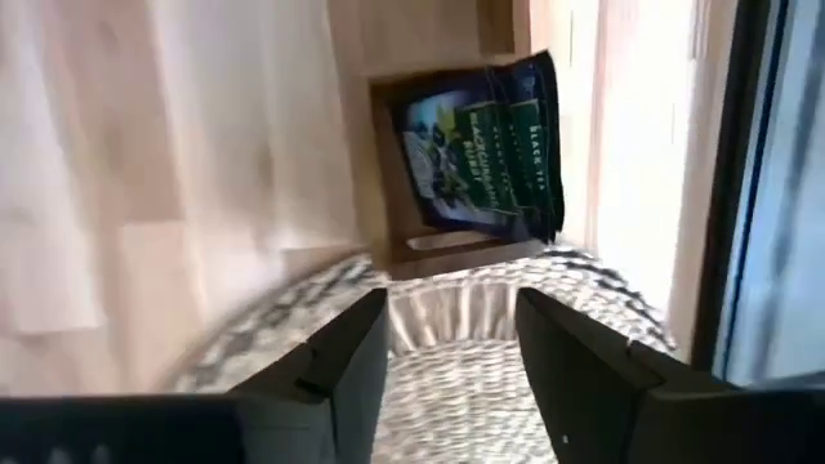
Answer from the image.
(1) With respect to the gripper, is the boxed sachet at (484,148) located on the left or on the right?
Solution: right
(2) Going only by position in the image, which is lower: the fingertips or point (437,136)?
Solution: the fingertips
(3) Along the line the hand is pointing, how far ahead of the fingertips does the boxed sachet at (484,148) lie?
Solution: 64 mm
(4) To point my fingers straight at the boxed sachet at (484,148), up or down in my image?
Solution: up
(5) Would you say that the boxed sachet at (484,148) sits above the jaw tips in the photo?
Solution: yes
